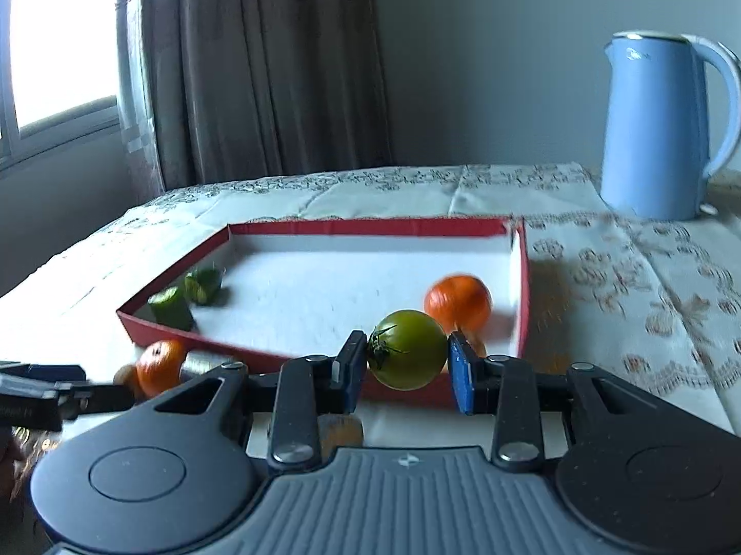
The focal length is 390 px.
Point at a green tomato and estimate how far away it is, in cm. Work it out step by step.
Location: (408, 345)
Endpoints: (408, 310), (408, 390)
Size in pixels = 390 − 310 = 80 px
Real size ≈ 2.7 cm
Distance from the camera = focal length × real size / size in pixels = 390 × 2.7 / 80 = 13.2 cm
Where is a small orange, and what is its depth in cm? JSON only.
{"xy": [160, 361], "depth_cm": 19.9}
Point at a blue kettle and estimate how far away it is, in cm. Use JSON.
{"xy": [656, 167], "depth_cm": 37.5}
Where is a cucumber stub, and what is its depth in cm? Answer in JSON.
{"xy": [200, 283], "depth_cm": 30.4}
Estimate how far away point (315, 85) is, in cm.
115.8
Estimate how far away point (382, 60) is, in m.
1.275
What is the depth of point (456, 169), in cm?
63.5
